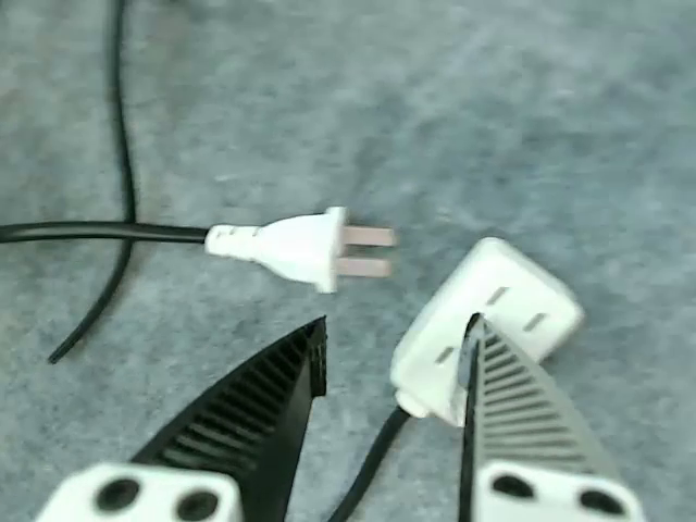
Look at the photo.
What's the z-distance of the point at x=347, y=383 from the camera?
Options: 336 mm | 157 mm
157 mm
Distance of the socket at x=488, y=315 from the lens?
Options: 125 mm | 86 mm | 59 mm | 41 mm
125 mm
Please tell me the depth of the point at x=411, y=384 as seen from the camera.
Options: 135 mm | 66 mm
135 mm
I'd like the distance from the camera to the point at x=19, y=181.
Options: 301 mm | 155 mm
155 mm
